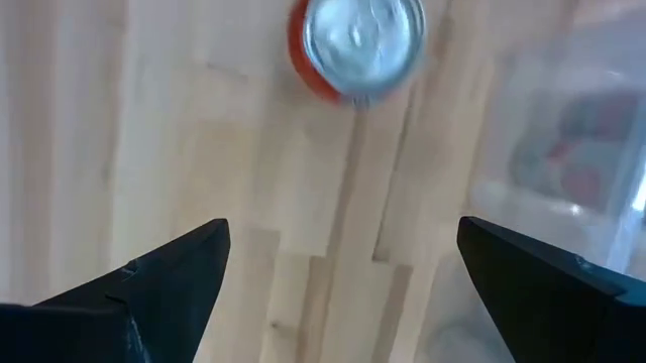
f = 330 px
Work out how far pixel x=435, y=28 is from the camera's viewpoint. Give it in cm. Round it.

approx. 27 centimeters

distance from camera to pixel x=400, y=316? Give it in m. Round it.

approx. 0.33 meters

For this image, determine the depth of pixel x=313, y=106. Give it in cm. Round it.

approx. 26 centimeters

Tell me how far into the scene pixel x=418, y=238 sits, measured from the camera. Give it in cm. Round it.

approx. 31 centimeters

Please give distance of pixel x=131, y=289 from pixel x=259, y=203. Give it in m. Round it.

approx. 0.21 meters

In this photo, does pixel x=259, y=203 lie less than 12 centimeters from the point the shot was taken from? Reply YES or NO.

NO

